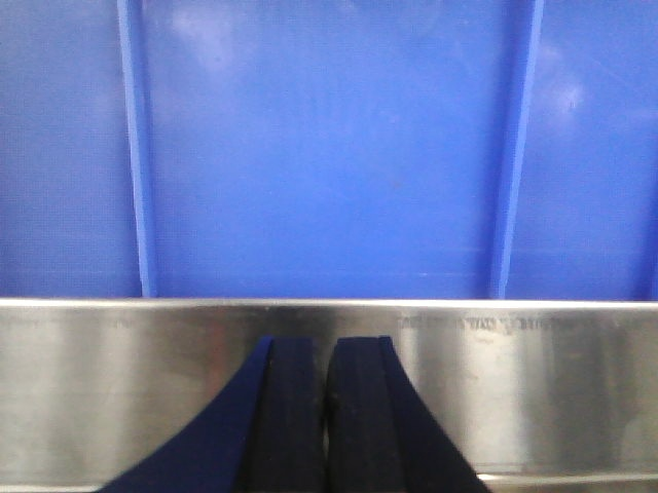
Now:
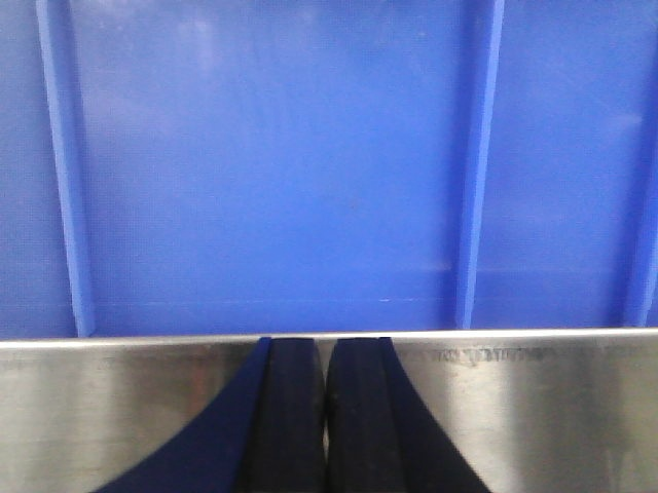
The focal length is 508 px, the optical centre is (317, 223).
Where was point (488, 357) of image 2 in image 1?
[522, 326]
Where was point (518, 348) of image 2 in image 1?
[551, 318]
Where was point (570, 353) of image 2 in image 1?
[598, 325]
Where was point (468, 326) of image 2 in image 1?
[503, 300]
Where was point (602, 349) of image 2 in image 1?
[630, 322]
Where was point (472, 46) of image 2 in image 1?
[511, 39]
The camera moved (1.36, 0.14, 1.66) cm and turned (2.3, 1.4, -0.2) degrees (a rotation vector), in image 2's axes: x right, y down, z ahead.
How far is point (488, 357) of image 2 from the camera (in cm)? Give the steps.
Match in image 1: (522, 326)
Lens distortion: small
Without the rotation = (522, 326) rotated by (-2.3, -1.4, 0.2) degrees = (509, 347)
Parallax in x = 509 - 488 = 21 px
Pixels from centre = 509 - 317 = 192 px
Depth = (focal length * move right - pixels from centre * move ahead) / parallax = (508 * 1.36 - 192 * 1.66) / 21 = (690.88 - 318.72) / 21 = 372.16 / 21 = 17.7 cm
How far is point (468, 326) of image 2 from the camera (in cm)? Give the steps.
Match in image 1: (503, 300)
Lens distortion: small
Without the rotation = (503, 300) rotated by (-2.3, -1.4, 0.2) degrees = (490, 321)
Parallax in x = 490 - 468 = 22 px
Pixels from centre = 490 - 317 = 173 px
Depth = (focal length * move right - pixels from centre * move ahead) / parallax = (508 * 1.36 - 173 * 1.66) / 22 = (690.88 - 287.18) / 22 = 403.7 / 22 = 18.3 cm
